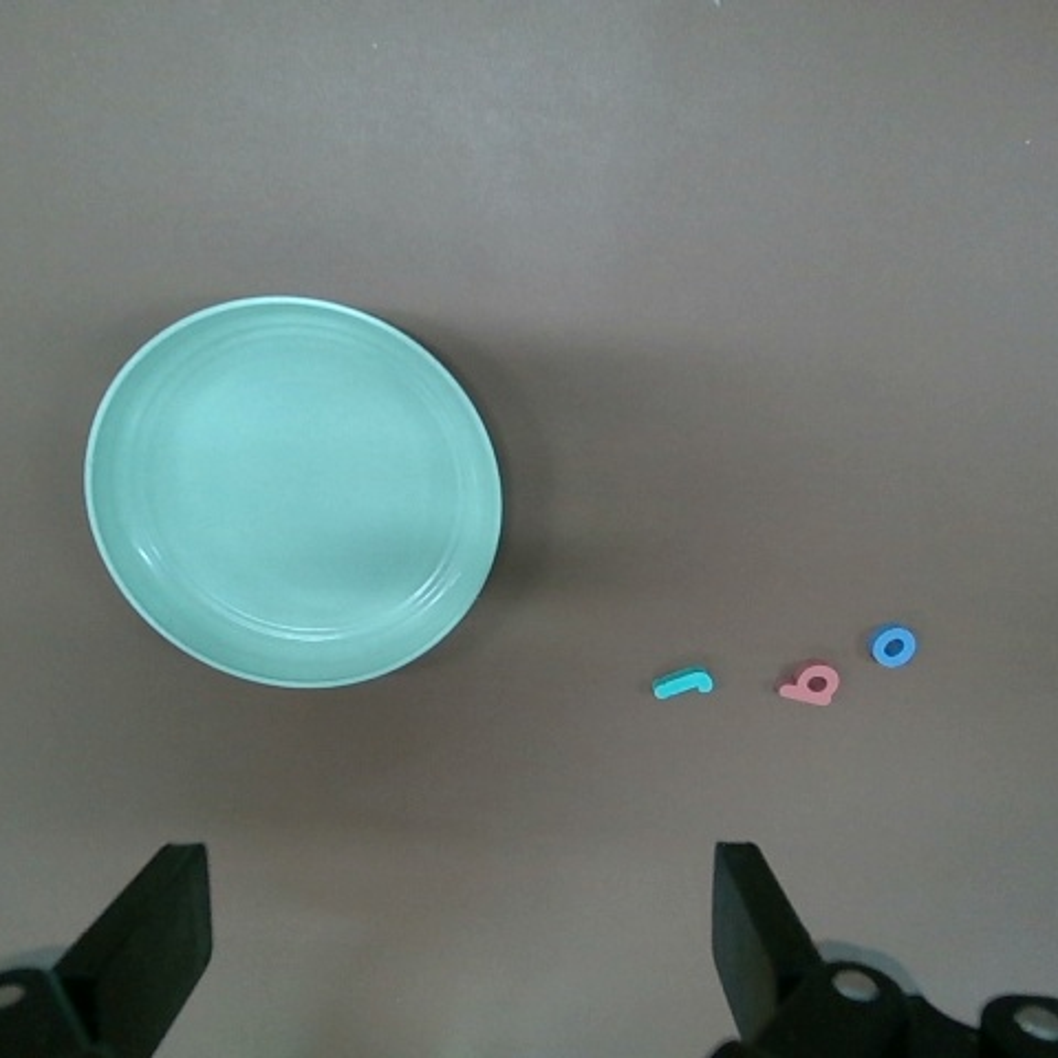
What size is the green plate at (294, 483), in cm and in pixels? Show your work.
True size ≈ 19.6 cm
Opposite edges: (87, 492), (499, 492)
Size in the image = 499 - 87 = 412 px
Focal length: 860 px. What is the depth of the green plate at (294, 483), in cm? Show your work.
Distance = focal length × true size / size in the image = 860 × 19.6 / 412 = 40.9 cm
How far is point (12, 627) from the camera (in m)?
0.452
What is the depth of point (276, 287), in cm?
40.0
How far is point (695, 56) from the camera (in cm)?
37.5
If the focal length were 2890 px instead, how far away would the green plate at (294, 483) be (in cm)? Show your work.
Distance = focal length × true size / size in the image = 2890 × 19.6 / 412 = 137.5 cm
